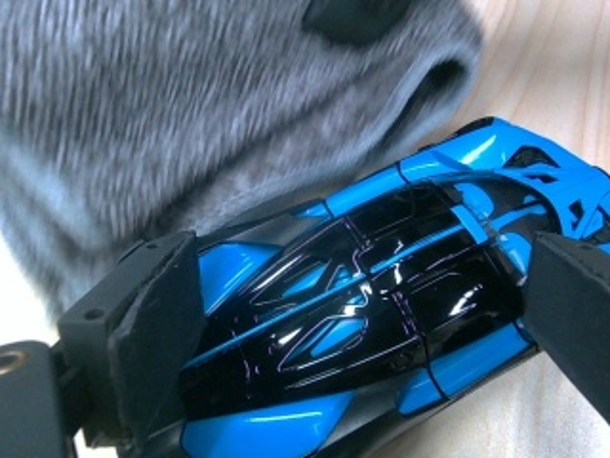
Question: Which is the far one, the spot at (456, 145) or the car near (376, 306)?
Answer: The spot at (456, 145).

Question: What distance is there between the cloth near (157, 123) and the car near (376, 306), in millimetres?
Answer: Straight line: 74 mm.

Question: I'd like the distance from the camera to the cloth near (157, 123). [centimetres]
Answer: Looks like 11.1 cm.

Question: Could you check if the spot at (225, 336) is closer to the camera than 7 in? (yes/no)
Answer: yes

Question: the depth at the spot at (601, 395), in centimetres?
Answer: Approximately 6.7 cm.

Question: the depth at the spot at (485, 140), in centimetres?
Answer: The depth is 12.7 cm.

